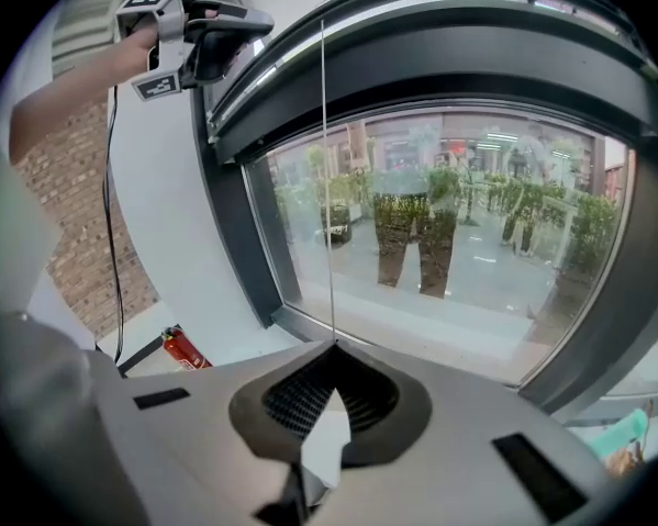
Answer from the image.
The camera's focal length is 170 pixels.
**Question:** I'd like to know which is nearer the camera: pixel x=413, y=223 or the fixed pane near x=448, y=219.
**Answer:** Comparing pixel x=413, y=223 and the fixed pane near x=448, y=219, the smaller distance from the camera belongs to the fixed pane near x=448, y=219.

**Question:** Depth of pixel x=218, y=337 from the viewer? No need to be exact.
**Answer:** Pixel x=218, y=337 sits 55 centimetres from the camera.

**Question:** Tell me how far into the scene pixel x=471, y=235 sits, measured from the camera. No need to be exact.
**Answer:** The camera's distance to pixel x=471, y=235 comes out to 24 centimetres.

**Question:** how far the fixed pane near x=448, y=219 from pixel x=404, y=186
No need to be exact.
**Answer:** In the real scene, the fixed pane near x=448, y=219 and pixel x=404, y=186 are separated by 10 centimetres, point to point.

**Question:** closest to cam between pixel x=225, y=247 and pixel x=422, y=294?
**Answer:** Of the two, pixel x=225, y=247 and pixel x=422, y=294, the one nearest the camera is pixel x=422, y=294.

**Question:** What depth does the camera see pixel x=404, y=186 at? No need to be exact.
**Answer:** Pixel x=404, y=186 has a depth from the camera of 27 centimetres.

